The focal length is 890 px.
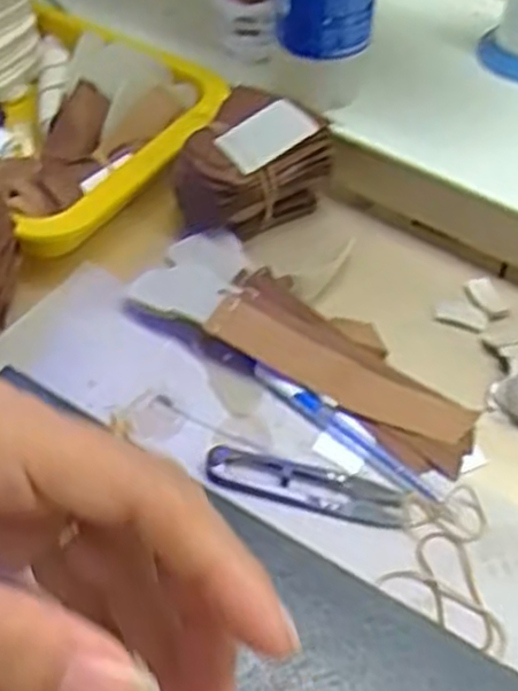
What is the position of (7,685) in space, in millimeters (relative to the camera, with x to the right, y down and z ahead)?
(-46, 62, 160)

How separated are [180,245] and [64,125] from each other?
0.122 meters

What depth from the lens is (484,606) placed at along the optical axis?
422mm

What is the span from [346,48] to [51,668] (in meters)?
0.481

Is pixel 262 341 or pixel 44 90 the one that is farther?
pixel 44 90

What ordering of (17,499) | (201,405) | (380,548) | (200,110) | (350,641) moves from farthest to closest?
(200,110), (201,405), (380,548), (350,641), (17,499)

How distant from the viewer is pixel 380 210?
576 mm

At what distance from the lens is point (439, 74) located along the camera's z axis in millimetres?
622

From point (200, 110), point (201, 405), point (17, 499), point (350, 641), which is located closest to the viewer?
point (17, 499)

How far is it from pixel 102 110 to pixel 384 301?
228mm

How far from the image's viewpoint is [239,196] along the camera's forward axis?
52.9 cm

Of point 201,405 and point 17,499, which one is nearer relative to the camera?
point 17,499

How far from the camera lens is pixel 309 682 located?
0.377 meters

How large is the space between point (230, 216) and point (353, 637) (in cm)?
25.6

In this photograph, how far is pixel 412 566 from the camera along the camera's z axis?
431 mm

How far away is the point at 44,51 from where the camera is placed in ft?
2.117

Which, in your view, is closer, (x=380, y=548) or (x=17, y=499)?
(x=17, y=499)

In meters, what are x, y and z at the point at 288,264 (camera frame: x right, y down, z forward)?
(0.017, -0.048, 0.536)

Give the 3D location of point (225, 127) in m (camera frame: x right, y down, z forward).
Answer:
(-0.021, -0.131, 0.536)

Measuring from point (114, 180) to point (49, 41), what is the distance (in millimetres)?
169

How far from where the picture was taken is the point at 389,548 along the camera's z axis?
436mm

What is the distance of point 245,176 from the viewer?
0.519 m
